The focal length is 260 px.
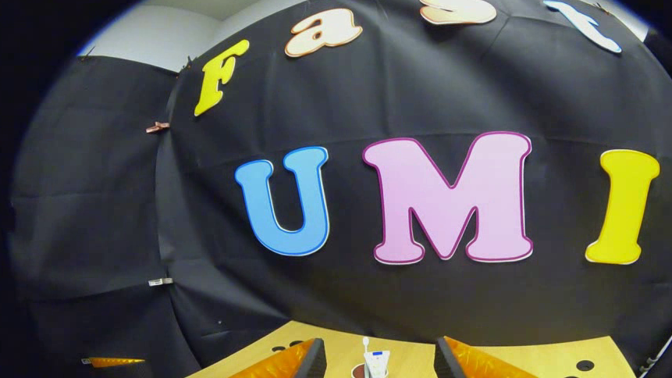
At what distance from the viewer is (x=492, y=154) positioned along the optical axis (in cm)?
43.1

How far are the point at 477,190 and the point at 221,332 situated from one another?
108.5 centimetres

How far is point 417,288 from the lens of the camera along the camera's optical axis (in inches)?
21.34

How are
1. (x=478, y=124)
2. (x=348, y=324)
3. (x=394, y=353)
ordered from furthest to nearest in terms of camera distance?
(x=348, y=324) > (x=394, y=353) > (x=478, y=124)

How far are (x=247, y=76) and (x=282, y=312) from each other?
0.959 m

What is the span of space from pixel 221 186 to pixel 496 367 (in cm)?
90.2

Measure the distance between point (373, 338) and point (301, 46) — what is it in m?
1.042

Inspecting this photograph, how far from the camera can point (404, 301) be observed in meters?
0.567

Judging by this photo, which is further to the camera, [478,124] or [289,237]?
[289,237]

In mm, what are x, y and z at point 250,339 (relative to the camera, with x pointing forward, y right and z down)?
(819, -385, 668)

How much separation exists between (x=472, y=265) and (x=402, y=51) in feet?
1.905

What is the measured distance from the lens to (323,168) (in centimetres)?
61.9

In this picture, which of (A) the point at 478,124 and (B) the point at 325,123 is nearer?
(A) the point at 478,124

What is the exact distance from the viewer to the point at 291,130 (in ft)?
2.136

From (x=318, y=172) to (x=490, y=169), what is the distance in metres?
0.396

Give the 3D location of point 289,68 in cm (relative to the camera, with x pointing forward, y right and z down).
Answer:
(63.7, -14.4, -39.5)

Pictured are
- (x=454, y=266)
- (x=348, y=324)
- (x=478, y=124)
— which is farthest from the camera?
(x=348, y=324)

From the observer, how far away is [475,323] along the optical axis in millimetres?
479

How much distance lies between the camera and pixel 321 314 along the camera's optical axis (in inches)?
28.44

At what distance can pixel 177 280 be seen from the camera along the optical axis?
2.724ft

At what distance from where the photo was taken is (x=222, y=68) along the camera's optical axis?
0.817m

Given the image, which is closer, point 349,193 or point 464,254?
point 464,254

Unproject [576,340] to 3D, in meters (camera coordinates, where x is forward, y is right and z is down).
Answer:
(0.312, 0.647, 0.443)
